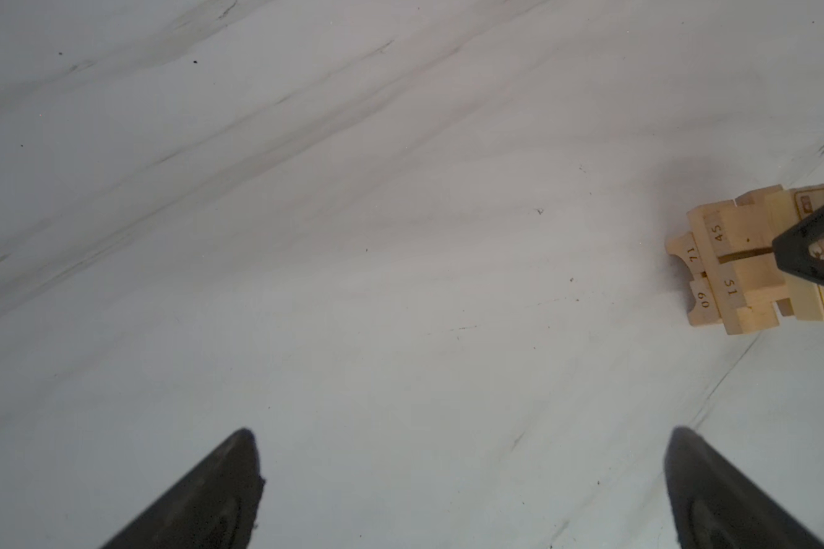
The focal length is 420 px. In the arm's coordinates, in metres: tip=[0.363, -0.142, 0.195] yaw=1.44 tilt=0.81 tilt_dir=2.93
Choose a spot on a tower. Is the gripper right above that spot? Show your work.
Tower: pixel (731, 269)
Where the gripper would land: (435, 403)
Error right in the picture ~ 0.166 m
Error up in the picture ~ 0.069 m
Picture right, in the arm's axes = (cos(yaw), sin(yaw)) = (cos(1.44), sin(1.44)) = (0.130, 0.991)
Picture up, in the arm's axes = (-sin(yaw), cos(yaw)) = (-0.991, 0.130)
Move = error right * picture right + error up * picture up = 0.166 * (0.130, 0.991) + 0.069 * (-0.991, 0.130) = (-0.047, 0.173) m
Goal = tip + move = (0.363, -0.142) + (-0.047, 0.173) = (0.316, 0.031) m
Length of the move = sqrt((-0.047)**2 + 0.173**2) = 0.179 m
Lined up (within 0.02 m)? 0.179 >= 0.02, so no
